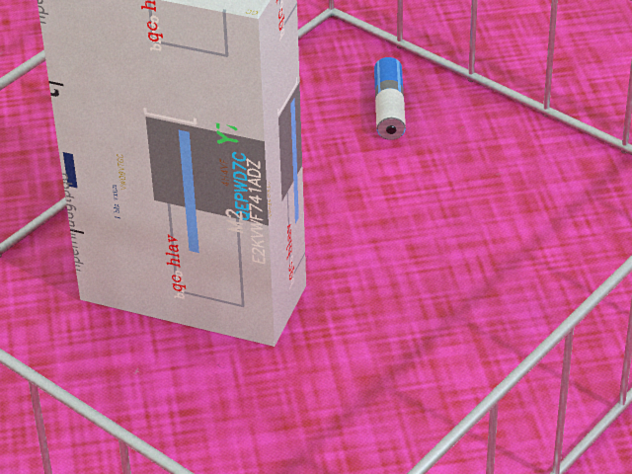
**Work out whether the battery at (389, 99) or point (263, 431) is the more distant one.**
The battery at (389, 99)

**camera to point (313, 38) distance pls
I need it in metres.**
Around 1.000 metres

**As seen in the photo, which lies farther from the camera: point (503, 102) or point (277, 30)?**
Point (503, 102)

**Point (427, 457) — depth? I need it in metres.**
Around 0.659 metres

